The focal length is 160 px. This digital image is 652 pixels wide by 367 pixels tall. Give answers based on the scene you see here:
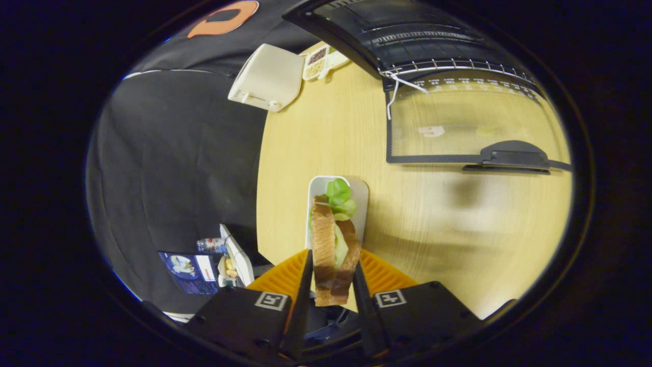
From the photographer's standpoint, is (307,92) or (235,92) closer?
(235,92)

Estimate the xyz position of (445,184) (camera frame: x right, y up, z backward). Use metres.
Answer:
(0.124, 0.002, -0.145)

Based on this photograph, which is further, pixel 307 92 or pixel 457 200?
pixel 307 92

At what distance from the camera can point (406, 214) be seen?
172mm

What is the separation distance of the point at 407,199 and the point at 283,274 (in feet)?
0.506

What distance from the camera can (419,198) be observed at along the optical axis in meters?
0.165

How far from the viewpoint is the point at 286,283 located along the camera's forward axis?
81mm

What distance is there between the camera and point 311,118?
31.2cm

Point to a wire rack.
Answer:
[453, 64]

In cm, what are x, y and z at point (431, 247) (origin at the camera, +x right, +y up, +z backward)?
(11.2, -7.9, -14.5)

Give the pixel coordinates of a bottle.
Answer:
(211, 245)

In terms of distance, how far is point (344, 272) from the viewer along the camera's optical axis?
4.01 inches

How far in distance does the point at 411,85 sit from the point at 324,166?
0.198m

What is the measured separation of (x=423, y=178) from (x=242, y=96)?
39.0 cm

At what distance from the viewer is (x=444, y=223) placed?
0.459 feet

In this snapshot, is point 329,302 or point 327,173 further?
point 327,173

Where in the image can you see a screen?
(191, 272)

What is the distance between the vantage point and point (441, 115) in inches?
5.75

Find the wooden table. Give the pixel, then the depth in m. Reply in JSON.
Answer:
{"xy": [316, 148], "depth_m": 0.290}

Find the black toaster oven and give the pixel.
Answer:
(402, 35)

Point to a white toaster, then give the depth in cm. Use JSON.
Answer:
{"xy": [267, 77], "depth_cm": 25.5}

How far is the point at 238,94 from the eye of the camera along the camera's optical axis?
263 millimetres

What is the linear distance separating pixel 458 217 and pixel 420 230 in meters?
0.048
